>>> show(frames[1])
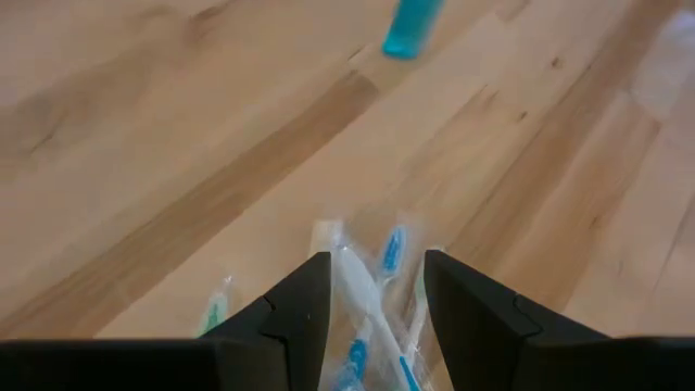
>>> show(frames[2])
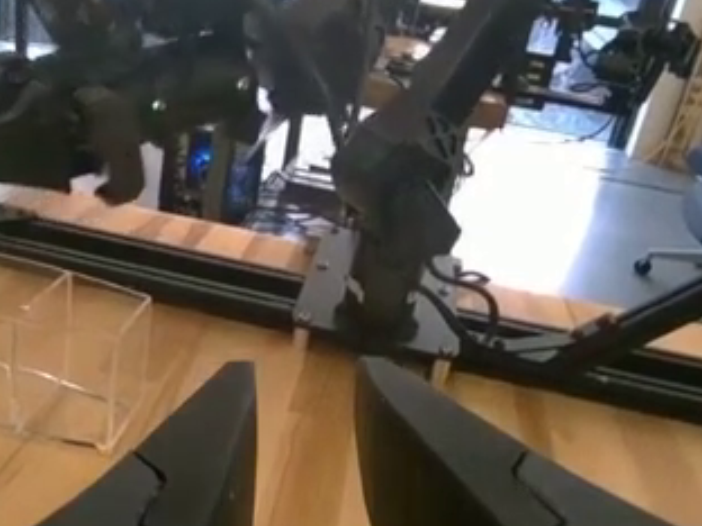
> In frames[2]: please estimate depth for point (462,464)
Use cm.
7.4 cm
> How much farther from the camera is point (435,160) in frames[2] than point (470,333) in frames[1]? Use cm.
44.0 cm
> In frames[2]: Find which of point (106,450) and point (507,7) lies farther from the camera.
Point (507,7)
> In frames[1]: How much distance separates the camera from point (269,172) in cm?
20.5 cm
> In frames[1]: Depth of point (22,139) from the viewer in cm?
18.2 cm
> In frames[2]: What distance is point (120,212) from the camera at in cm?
71.1 cm
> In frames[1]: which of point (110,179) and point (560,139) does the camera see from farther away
Point (560,139)
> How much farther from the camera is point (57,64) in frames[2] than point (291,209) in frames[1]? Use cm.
18.6 cm
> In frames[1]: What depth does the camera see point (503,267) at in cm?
21.3 cm
